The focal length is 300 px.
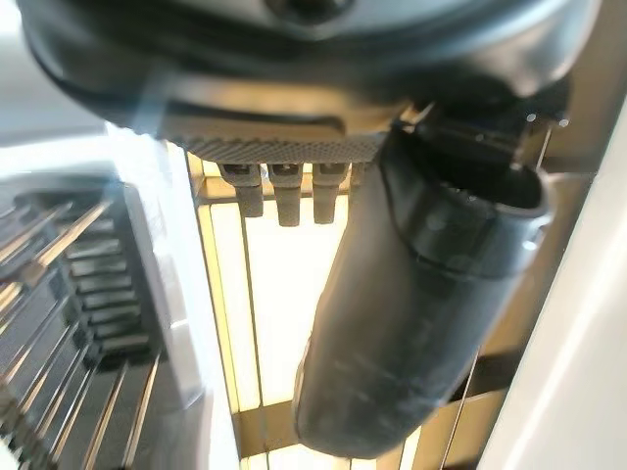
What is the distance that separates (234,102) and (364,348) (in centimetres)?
5.4

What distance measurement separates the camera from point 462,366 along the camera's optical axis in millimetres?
65

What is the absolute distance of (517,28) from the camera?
0.04 metres

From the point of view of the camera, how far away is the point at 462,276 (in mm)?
50

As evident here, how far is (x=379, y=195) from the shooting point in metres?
0.06

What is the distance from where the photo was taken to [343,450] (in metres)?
0.08

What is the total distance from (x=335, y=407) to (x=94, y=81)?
8.1 centimetres

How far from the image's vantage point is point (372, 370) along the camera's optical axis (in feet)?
0.21

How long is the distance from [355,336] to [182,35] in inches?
2.37

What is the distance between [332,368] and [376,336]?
0.056ft

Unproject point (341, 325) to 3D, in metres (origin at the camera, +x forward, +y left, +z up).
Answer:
(0.065, -0.003, -0.017)

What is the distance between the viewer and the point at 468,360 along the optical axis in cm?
6.5

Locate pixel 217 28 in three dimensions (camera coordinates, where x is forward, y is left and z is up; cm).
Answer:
(4.2, 1.5, 3.1)

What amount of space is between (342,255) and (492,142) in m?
0.04

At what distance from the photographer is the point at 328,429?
0.08m

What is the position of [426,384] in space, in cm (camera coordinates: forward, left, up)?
(6.4, -2.2, -3.0)

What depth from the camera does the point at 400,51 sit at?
1.75 inches

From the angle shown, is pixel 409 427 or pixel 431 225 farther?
pixel 409 427

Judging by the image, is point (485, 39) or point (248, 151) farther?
point (248, 151)
